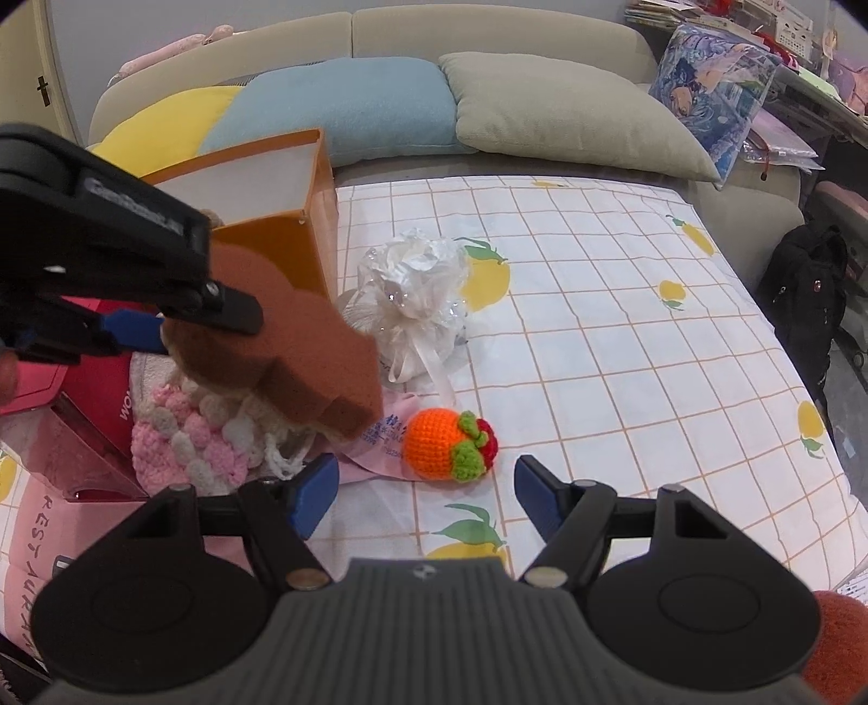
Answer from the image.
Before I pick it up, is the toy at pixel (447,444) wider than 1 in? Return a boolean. true
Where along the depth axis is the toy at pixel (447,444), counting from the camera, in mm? 206 mm
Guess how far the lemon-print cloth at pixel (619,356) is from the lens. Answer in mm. 289 mm
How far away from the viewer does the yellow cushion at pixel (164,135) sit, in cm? 49.1 cm
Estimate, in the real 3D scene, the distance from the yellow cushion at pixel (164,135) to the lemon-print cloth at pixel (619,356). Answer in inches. 28.6 in
